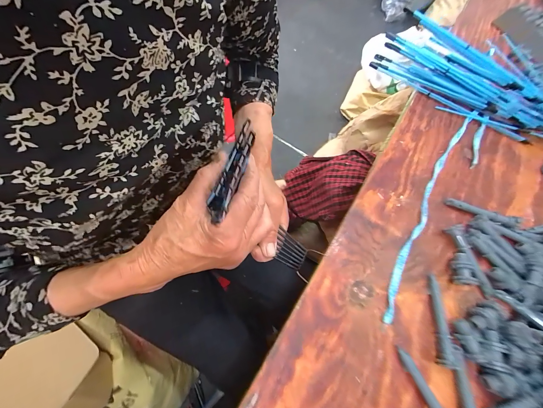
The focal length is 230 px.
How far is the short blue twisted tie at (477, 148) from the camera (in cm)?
37.5
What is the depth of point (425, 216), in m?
0.322
